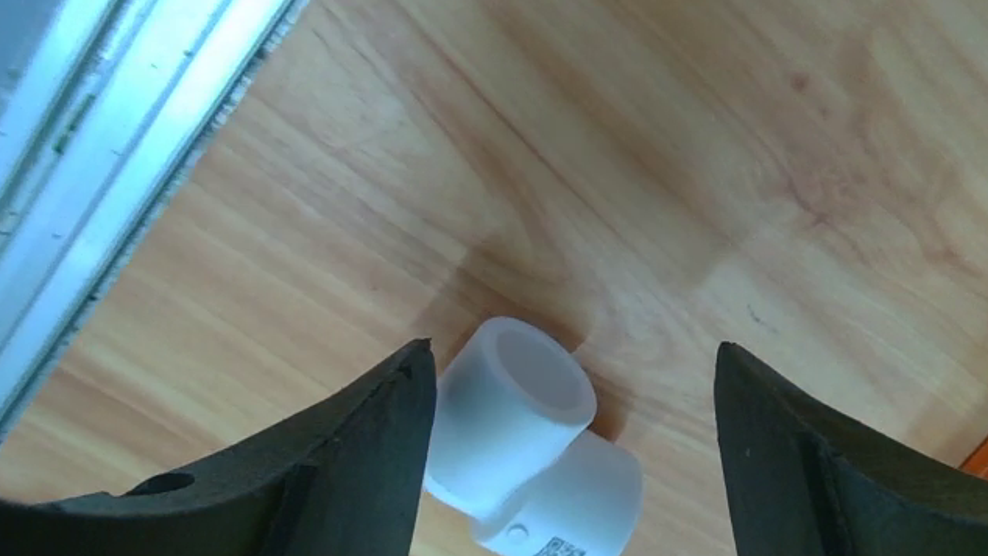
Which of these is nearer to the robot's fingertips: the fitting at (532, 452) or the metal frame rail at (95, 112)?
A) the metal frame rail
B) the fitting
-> B) the fitting
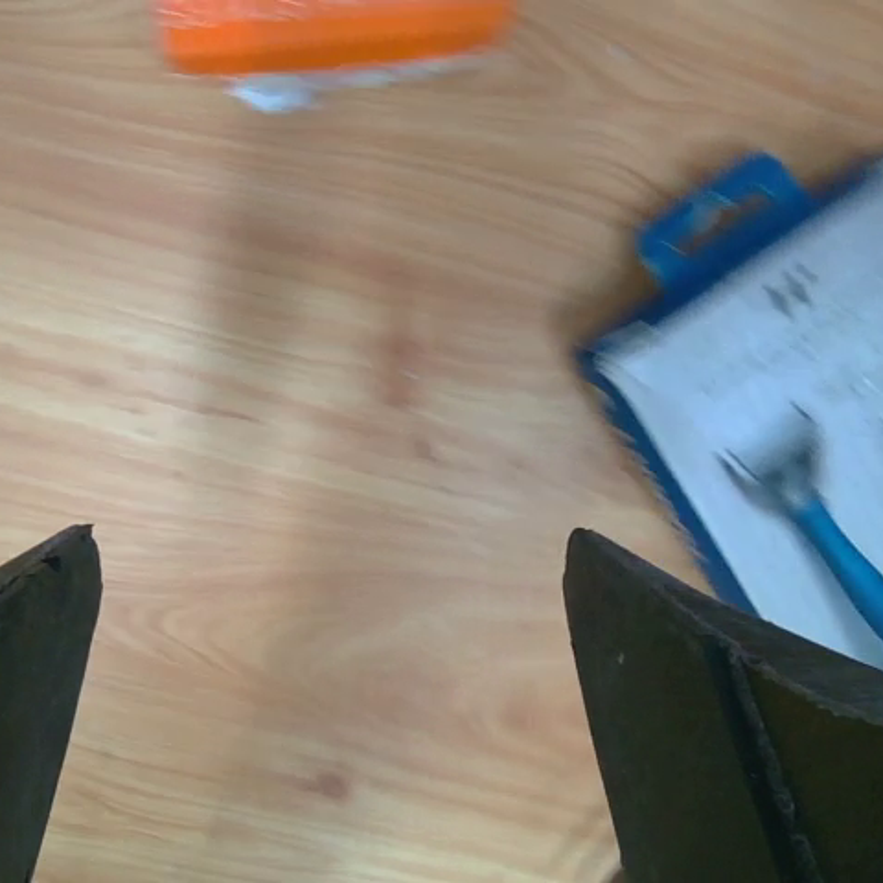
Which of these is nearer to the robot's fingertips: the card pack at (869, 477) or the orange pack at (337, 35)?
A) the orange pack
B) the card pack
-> A) the orange pack
